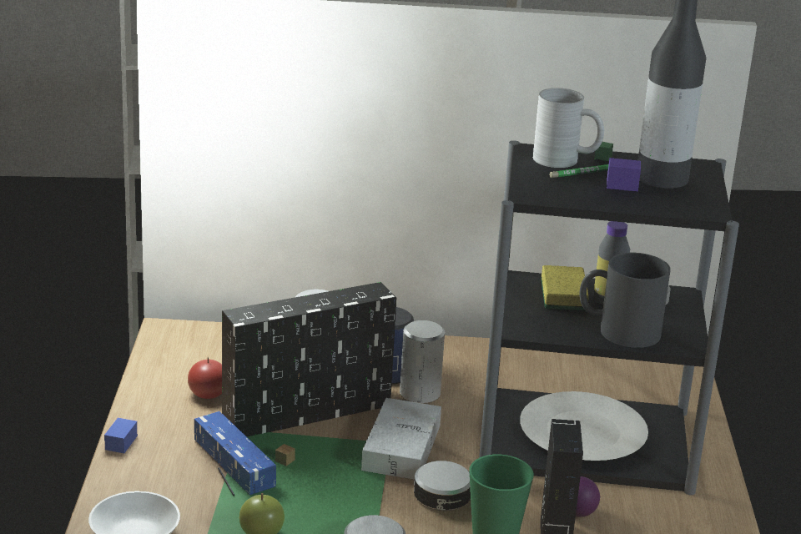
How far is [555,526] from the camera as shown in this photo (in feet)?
7.144

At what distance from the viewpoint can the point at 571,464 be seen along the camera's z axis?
2.131m

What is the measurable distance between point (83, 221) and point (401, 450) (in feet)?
10.107

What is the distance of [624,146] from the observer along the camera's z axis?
104.31 inches

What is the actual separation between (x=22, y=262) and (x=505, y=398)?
2745 mm

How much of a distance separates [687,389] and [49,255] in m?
2.915

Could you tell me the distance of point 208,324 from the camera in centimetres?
274.4

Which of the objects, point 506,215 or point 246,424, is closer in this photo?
point 506,215

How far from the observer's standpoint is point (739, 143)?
565.6cm

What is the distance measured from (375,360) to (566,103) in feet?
1.700

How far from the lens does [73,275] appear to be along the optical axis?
486.9 cm

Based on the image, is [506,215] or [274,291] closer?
[506,215]

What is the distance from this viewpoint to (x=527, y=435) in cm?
242.9

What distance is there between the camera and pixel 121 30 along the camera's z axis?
352.7 cm

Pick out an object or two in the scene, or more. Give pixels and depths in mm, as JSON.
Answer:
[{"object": "mug", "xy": [562, 128], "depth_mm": 2280}, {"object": "pencil", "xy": [579, 171], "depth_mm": 2285}]

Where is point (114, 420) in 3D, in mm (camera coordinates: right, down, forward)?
(-443, 238, 2457)

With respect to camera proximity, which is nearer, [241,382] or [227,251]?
[241,382]

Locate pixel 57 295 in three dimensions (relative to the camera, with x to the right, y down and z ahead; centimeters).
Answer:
(-102.7, 8.6, 474.8)
